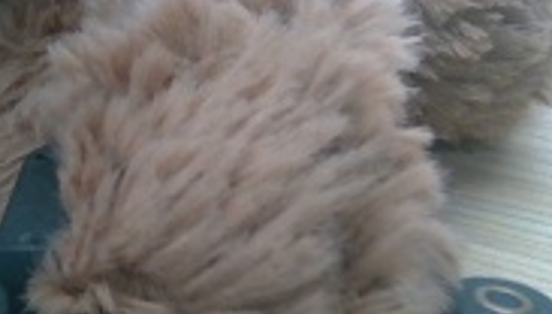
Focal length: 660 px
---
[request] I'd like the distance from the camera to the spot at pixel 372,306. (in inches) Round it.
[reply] 3 inches
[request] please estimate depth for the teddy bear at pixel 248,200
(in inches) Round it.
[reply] 3 inches
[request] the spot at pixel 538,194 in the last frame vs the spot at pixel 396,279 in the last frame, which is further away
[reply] the spot at pixel 538,194 in the last frame
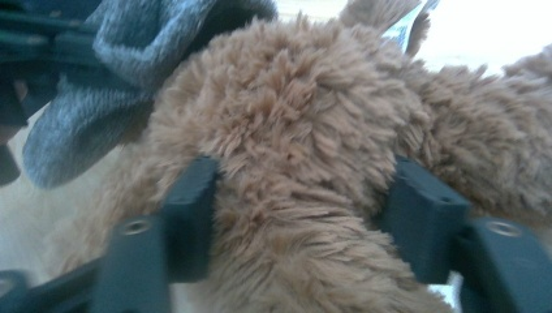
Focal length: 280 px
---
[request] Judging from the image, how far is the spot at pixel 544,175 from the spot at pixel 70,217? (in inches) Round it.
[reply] 12 inches
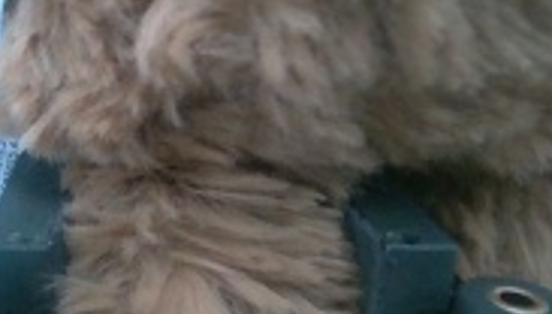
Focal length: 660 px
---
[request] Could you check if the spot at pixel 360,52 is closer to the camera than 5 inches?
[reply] yep
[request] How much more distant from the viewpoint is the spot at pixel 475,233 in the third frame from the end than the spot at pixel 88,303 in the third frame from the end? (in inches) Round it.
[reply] 5 inches
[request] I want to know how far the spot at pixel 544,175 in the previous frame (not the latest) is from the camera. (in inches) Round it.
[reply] 3 inches
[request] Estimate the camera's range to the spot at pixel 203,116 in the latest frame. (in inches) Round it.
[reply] 3 inches
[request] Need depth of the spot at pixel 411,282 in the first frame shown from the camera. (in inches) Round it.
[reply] 3 inches
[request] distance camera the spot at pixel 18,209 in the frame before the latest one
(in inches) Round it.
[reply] 11 inches
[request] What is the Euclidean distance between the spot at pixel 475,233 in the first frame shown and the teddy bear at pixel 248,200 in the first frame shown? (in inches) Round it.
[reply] 5 inches
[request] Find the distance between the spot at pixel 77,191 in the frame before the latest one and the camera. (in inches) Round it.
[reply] 10 inches
